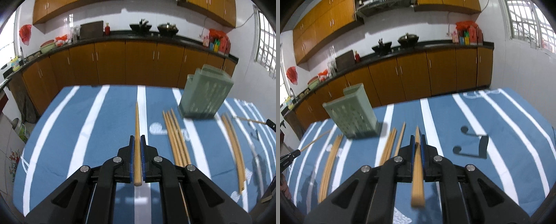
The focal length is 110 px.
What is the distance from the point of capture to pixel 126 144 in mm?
216

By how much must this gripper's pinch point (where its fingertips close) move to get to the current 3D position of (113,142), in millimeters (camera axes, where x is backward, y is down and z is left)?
(-86, 31, 51)

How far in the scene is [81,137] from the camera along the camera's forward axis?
21.8 cm

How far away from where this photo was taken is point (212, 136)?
234 mm

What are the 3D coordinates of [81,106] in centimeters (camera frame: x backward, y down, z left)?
(-29.5, -1.7, 17.1)

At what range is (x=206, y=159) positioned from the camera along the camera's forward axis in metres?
0.187

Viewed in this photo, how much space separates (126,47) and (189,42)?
1.038 metres

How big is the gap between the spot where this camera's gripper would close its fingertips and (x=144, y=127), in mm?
124

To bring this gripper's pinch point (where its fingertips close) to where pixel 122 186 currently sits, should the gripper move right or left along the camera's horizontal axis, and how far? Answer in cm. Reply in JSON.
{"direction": "left", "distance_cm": 2.5}

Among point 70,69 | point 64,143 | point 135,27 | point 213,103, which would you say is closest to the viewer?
point 64,143

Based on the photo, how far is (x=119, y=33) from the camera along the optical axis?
1.364 metres

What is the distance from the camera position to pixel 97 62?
3.887 ft

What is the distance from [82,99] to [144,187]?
1.016 feet

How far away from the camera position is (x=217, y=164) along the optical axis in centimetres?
17.4

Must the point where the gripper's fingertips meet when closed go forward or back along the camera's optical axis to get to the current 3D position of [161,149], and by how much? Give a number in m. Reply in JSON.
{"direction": "forward", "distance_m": 0.079}

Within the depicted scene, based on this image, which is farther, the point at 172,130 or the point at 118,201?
the point at 172,130

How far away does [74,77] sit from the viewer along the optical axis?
4.229 feet

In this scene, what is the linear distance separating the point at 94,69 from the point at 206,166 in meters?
1.461

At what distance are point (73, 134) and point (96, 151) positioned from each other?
0.077 m

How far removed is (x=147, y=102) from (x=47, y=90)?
60.24 inches

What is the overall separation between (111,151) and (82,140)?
0.242 feet

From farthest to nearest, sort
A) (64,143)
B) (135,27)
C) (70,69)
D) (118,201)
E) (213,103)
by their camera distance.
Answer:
(70,69)
(135,27)
(213,103)
(64,143)
(118,201)

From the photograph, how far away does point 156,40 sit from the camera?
104.3cm

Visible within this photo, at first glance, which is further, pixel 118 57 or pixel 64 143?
pixel 118 57

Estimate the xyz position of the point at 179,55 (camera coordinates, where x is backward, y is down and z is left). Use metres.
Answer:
(-1.175, -0.730, -0.550)

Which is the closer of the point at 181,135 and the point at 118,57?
the point at 181,135

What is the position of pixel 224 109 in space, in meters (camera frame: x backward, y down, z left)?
(-0.328, -0.010, -0.360)
